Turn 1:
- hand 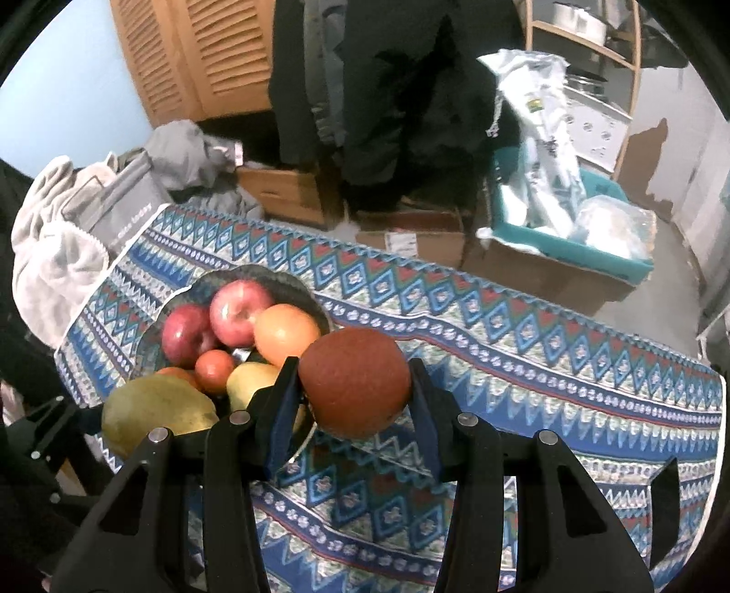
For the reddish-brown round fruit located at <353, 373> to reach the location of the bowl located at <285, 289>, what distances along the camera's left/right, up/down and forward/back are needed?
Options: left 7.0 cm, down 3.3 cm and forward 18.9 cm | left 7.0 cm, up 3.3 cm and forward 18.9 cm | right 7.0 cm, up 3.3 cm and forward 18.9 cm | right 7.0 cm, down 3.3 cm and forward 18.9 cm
left 7.0 cm, up 3.3 cm and forward 18.9 cm
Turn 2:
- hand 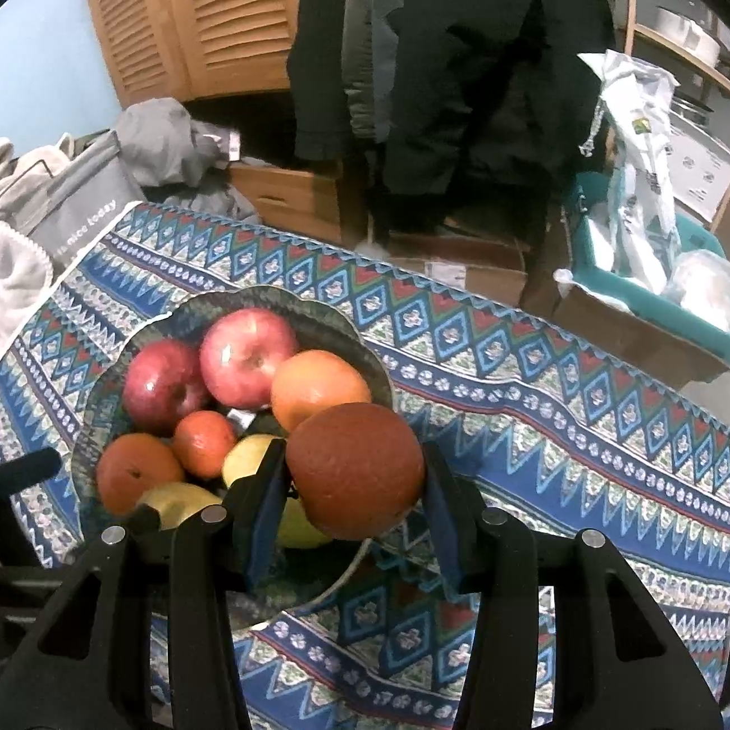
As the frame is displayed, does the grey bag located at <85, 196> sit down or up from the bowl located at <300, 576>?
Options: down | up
up
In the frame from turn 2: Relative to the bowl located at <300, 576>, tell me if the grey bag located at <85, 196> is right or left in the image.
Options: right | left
left
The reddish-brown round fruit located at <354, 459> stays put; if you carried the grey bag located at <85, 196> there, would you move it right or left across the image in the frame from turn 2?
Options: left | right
right
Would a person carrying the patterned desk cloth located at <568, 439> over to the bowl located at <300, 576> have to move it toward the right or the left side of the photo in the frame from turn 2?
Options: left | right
left
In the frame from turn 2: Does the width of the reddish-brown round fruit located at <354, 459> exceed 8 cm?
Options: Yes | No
No
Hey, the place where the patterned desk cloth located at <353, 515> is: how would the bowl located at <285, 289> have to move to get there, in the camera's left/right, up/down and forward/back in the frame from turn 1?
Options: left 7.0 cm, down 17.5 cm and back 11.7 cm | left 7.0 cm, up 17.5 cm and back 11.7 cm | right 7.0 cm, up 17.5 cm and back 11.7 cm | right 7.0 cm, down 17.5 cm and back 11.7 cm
right 7.0 cm, down 17.5 cm and back 11.7 cm
